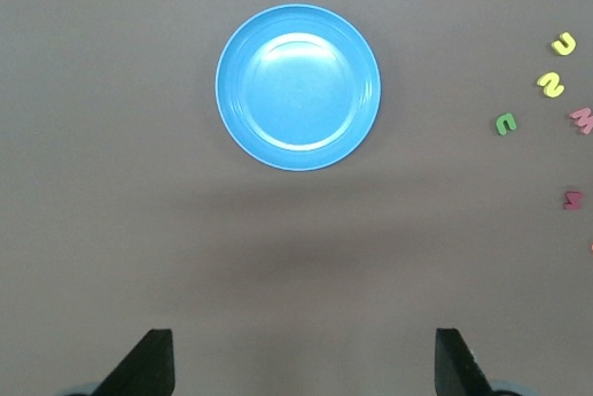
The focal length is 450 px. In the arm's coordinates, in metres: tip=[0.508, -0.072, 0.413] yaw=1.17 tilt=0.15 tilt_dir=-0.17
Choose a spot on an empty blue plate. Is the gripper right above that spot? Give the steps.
Empty blue plate: at (299, 86)
Where the gripper would land: (314, 145)
Error right in the image ≈ -0.016 m
Error up in the image ≈ 0.074 m
Image right, in the arm's axes = (cos(yaw), sin(yaw)) = (cos(1.17), sin(1.17)) = (0.390, 0.921)
Image up, in the arm's axes = (-sin(yaw), cos(yaw)) = (-0.921, 0.390)
Move = error right × image right + error up × image up = -0.016 × (0.390, 0.921) + 0.074 × (-0.921, 0.390) = (-0.074, 0.014) m
Target = tip + move = (0.508, -0.072) + (-0.074, 0.014) = (0.434, -0.058) m
Distance to move = √((-0.074)² + 0.014²) = 0.075 m
Lined up (within 0.02 m)? 0.075 ≥ 0.02, so no
